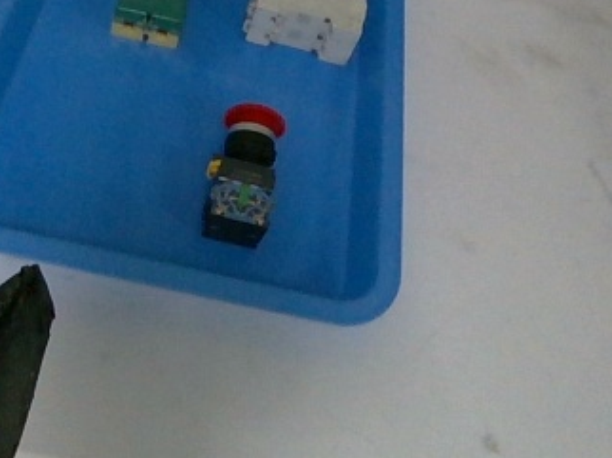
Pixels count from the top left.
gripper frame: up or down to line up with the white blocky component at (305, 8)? down
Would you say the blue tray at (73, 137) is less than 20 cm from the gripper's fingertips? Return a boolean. false
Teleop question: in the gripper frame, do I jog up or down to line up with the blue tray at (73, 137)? down
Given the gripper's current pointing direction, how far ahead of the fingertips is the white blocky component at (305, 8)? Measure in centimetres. 39.2 cm
